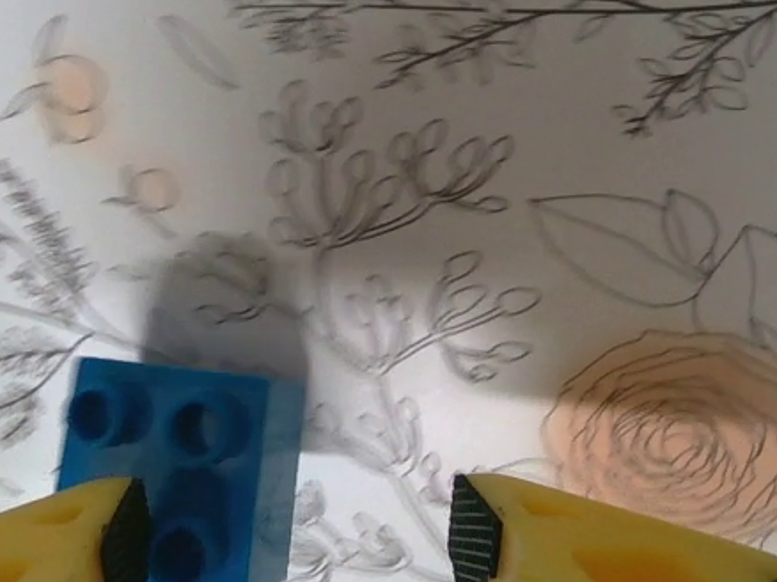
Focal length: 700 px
Q: How far from the tips of my gripper is the blue brick? Reply in plain English.
A: Right now, the blue brick is 20 mm from the gripper tips.
